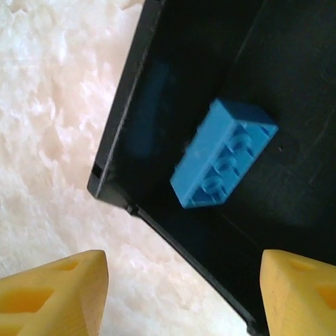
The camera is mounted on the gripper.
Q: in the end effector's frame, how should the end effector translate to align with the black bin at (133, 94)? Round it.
left by 2 centimeters / up by 3 centimeters
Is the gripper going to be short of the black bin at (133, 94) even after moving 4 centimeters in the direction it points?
yes
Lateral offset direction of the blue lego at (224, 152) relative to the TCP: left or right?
right
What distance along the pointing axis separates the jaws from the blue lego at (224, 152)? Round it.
8 centimeters
